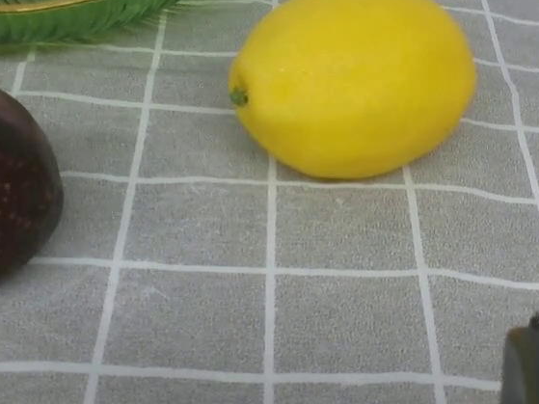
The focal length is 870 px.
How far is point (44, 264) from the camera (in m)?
0.28
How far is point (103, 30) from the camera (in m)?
0.35
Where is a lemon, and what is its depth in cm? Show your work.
Location: (353, 76)
Edge pixels: (247, 132), (458, 27)
Apparent size = sqrt((458 - 247)^2 + (132 - 27)^2) = 236 px
Real size: about 8.0 cm
Distance from the camera = focal length * real size / apparent size = 870 * 8.0 / 236 = 29.5 cm
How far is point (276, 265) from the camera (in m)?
0.28
